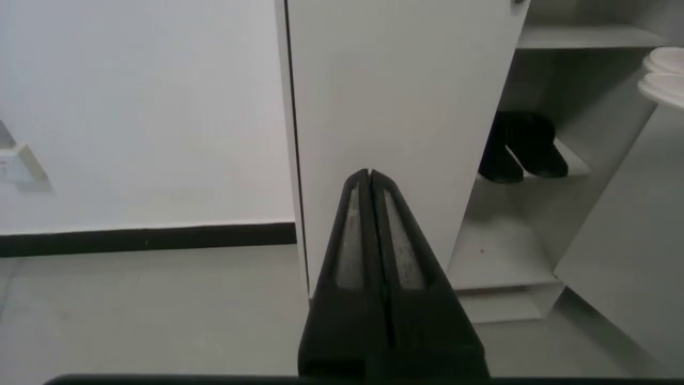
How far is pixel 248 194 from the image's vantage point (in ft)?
2.828

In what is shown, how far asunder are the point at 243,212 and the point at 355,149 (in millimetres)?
521

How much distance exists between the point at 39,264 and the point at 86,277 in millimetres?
149

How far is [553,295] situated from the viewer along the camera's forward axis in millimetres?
751

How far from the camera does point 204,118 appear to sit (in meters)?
0.731

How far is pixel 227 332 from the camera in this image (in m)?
0.785

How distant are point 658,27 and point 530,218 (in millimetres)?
437

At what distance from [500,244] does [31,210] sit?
1121 millimetres

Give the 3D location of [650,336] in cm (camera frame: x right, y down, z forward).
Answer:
(52.2, 23.5, 57.7)

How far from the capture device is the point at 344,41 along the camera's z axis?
37.1 cm

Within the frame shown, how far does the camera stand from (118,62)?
651mm

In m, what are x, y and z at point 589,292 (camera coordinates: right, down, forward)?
(0.475, 0.183, 0.653)

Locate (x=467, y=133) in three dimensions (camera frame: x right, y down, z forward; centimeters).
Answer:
(17.3, -8.5, 46.8)

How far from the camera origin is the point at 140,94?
692 mm

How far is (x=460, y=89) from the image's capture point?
1.398ft

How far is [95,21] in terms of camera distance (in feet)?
1.997

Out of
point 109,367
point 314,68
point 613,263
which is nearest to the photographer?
point 314,68

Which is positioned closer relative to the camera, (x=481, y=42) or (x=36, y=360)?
(x=481, y=42)

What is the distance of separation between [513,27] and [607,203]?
14.96 inches

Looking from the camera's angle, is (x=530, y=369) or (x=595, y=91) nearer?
(x=595, y=91)

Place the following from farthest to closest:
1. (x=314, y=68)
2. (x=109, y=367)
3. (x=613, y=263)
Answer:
(x=109, y=367)
(x=613, y=263)
(x=314, y=68)

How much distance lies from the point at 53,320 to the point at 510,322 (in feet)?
3.501
